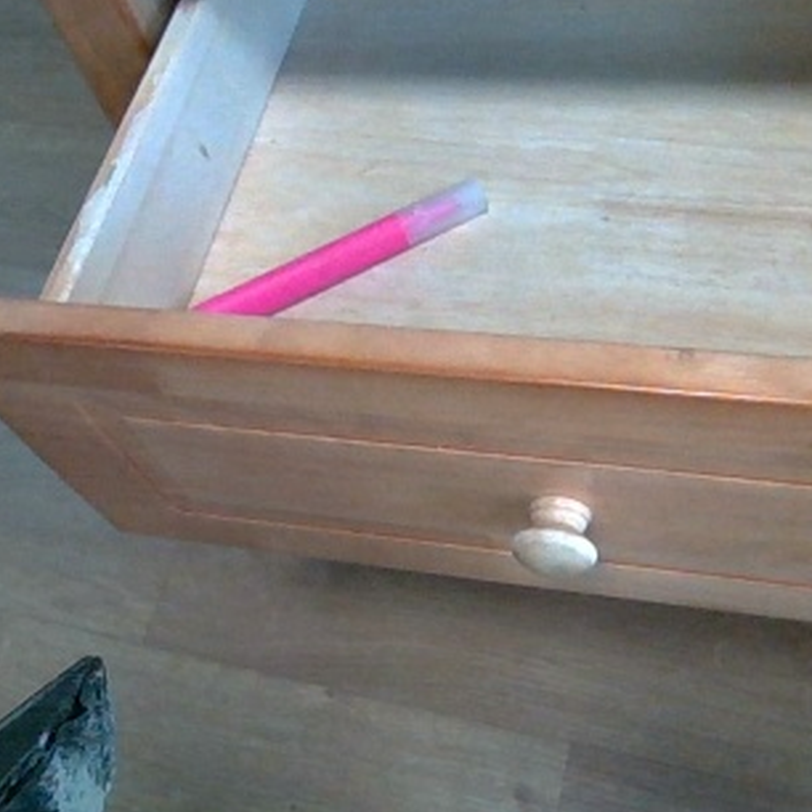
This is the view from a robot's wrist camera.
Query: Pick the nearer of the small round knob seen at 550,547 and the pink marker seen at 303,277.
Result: the small round knob
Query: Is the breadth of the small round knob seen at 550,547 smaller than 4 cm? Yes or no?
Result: yes
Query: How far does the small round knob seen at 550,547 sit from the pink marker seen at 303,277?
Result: 0.166 m
